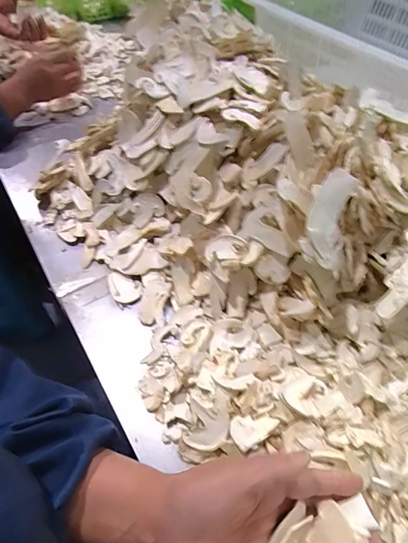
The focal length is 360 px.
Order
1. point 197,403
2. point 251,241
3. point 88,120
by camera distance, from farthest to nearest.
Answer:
point 88,120 → point 251,241 → point 197,403

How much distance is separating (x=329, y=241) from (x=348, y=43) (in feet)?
1.589

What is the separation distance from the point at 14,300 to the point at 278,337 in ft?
3.135

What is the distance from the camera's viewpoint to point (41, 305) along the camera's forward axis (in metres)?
1.206

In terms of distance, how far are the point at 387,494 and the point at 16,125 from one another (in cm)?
88.4

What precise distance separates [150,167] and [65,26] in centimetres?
63.9

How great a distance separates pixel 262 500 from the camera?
276mm

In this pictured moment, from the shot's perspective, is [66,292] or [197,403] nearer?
[197,403]

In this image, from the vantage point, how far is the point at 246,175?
0.485 m

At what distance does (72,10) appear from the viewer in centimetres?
113.7

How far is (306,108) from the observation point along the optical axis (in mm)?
474

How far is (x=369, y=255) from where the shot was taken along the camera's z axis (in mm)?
436

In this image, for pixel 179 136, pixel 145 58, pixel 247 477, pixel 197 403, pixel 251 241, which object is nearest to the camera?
pixel 247 477

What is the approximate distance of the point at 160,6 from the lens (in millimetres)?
624

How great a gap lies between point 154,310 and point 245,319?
0.124m

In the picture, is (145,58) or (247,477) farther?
(145,58)

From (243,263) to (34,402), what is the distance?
0.275m

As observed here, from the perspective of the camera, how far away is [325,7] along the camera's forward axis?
90.2 centimetres

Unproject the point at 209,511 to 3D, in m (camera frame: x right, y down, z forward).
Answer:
(0.004, 0.169, 0.253)

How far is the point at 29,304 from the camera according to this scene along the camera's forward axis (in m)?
1.165

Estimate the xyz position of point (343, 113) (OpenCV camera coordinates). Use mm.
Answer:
(184, -209, 475)

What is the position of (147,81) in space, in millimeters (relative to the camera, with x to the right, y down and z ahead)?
(-89, -302, 571)

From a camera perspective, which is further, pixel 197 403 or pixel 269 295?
pixel 269 295
